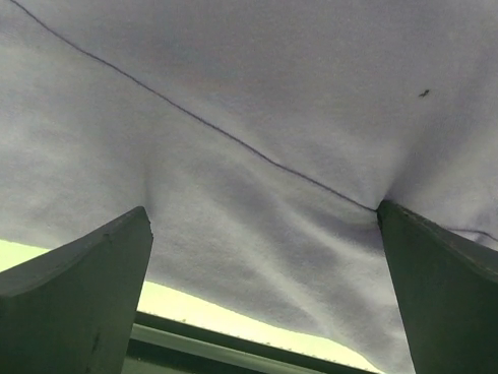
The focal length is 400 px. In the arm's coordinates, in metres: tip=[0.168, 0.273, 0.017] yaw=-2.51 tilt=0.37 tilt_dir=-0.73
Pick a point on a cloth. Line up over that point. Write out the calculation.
Cloth: pixel (255, 79)
Going straight down, the gripper lands at: (265, 200)
Gap right in the picture: about -0.003 m
Gap up in the picture: about 0.049 m
Picture right, in the arm's axes = (cos(yaw), sin(yaw)) = (cos(-2.51), sin(-2.51)) = (-0.807, -0.590)
Picture up, in the arm's axes = (-sin(yaw), cos(yaw)) = (0.590, -0.807)
Move = gap right * picture right + gap up * picture up = -0.003 * (-0.807, -0.590) + 0.049 * (0.590, -0.807) = (0.031, -0.038) m
Goal = tip + move = (0.168, 0.273) + (0.031, -0.038) = (0.199, 0.235) m
Distance to move = sqrt(0.031^2 + (-0.038)^2) = 0.049 m
Already lined up (within 0.02 m)? 0.049 >= 0.02, so no
